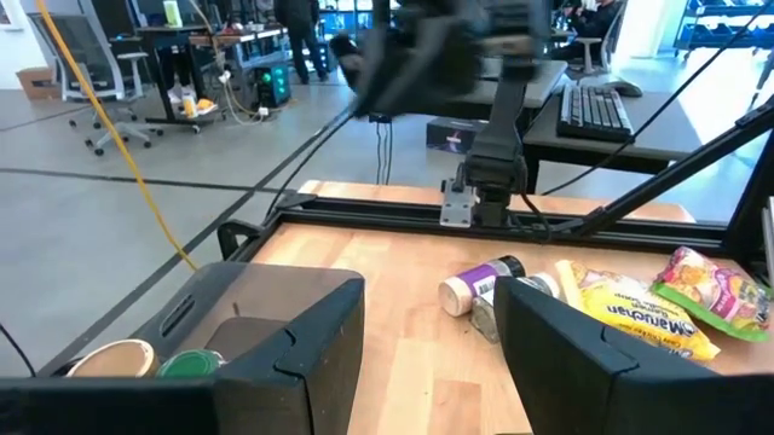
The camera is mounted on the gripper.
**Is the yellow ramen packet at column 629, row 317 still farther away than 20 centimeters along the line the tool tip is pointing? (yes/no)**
Yes

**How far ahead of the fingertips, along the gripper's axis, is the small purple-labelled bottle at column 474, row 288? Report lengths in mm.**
About 320 millimeters

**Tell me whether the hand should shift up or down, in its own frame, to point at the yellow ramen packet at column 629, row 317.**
Down

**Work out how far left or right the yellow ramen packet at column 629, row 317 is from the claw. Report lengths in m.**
0.242 meters right

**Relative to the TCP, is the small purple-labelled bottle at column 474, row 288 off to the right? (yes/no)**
Yes

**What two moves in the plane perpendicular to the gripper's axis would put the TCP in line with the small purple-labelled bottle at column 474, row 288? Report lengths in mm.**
90 millimeters right, then 181 millimeters down

